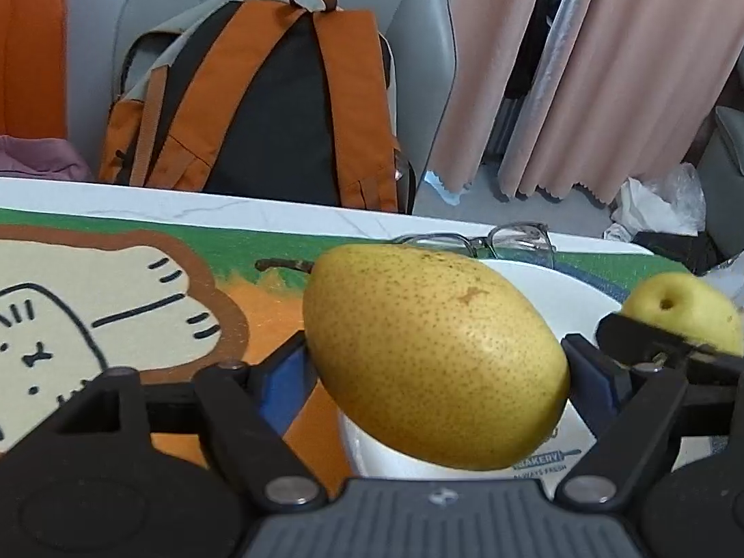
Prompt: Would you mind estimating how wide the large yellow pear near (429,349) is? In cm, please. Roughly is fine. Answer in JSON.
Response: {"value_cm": 7}

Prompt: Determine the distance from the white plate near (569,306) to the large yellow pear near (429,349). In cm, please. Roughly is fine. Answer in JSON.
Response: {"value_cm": 22}

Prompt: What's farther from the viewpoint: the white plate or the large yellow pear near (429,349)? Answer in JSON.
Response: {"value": "white plate"}

